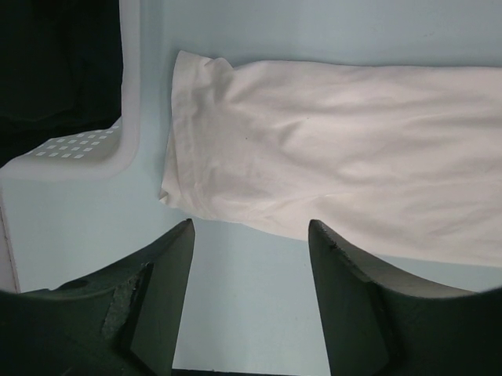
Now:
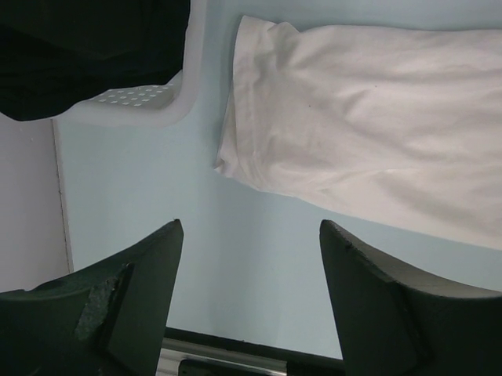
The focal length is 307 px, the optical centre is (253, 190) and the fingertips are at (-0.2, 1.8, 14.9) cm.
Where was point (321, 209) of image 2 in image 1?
[268, 234]
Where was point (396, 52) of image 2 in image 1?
[325, 85]
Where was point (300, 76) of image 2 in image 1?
[237, 109]
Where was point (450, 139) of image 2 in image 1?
[379, 164]
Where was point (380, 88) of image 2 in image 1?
[312, 120]
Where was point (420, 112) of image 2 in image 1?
[350, 140]
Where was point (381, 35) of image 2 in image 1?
[310, 70]
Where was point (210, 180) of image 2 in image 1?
[157, 211]
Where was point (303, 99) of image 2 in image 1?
[241, 132]
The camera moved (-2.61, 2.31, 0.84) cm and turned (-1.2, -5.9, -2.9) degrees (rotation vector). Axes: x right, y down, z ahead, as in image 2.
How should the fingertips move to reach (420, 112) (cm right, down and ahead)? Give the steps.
Same point in image 1: (350, 140)
Lens distortion: small
With the camera's turn undone = (350, 140) rotated by (1.2, 5.9, 2.9) degrees = (389, 137)
Disparity in x = 389 − 420 = -31 px
Pixels from centre = 389 − 253 = 136 px
Depth = (focal length × move right − pixels from centre × move ahead) ÷ disparity = (307 × (-2.61) − 136 × 0.84) ÷ (-31) = (-801.27 − 114.24) ÷ (-31) = -915.51 ÷ (-31) = 29.5 cm
Right of the camera = (x − centre x) × depth ÷ focal length = (420 − 253) × 29.5 ÷ 307 = 16.0 cm
Down from the camera = (y − centre y) × depth ÷ focal length = (112 − 190) × 29.5 ÷ 307 = -7.5 cm
From the fingertips = (right, down, depth) − fingertips = (16.0, -7.5, 29.5) − (-0.2, 1.8, 14.9) = (16.2, -9.3, 14.6) cm
Between the fingers? no
